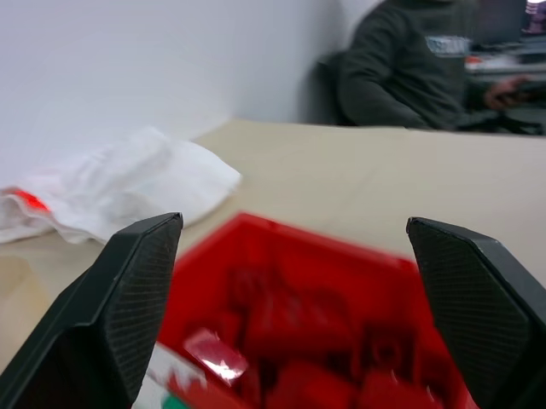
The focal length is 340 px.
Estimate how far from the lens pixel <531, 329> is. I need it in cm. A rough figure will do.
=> 6 cm
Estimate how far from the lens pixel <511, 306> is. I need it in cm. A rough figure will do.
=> 6 cm
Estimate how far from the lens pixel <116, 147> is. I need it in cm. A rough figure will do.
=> 53 cm
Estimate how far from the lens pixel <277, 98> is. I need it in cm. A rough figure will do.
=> 84 cm
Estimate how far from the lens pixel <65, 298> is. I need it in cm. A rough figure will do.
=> 6 cm
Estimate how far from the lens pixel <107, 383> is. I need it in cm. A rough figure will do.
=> 6 cm
